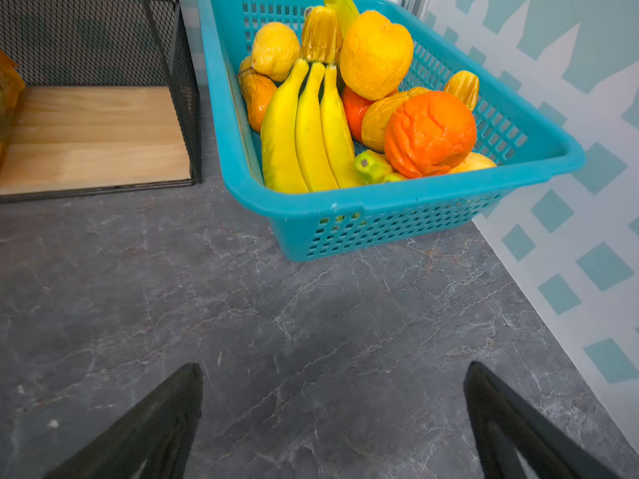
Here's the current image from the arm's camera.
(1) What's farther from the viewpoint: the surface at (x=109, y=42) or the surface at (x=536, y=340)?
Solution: surface at (x=109, y=42)
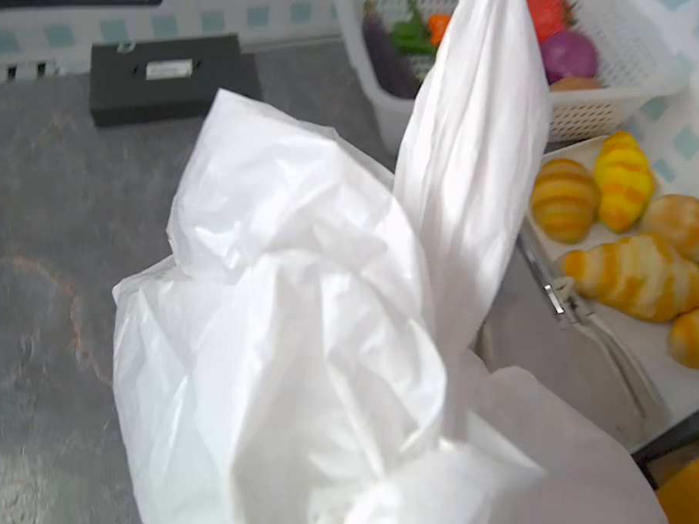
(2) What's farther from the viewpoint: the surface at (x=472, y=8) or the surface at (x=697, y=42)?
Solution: surface at (x=697, y=42)
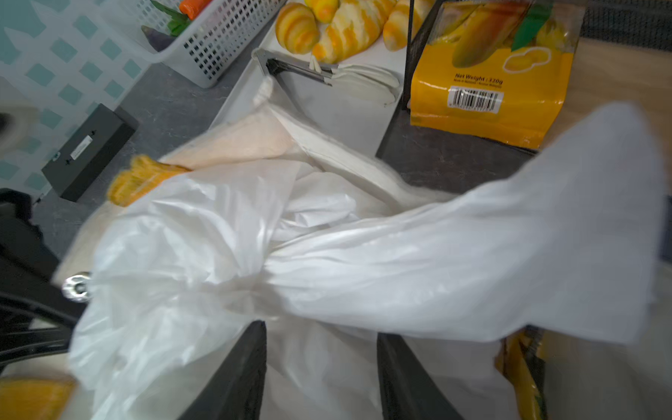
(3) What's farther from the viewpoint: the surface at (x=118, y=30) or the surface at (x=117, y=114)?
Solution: surface at (x=117, y=114)
